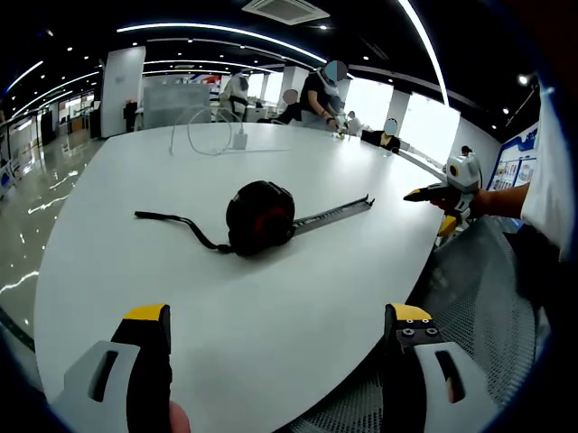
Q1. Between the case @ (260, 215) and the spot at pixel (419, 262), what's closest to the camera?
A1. The case @ (260, 215)

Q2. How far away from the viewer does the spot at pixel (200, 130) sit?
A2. 31.5 inches

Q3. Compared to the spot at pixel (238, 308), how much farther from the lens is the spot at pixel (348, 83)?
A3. 177.9 inches

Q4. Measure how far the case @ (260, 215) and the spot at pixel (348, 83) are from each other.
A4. 258.2 inches

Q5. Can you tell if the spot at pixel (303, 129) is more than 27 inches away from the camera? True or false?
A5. True

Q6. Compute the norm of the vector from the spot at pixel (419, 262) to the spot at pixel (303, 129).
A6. 51.6 inches

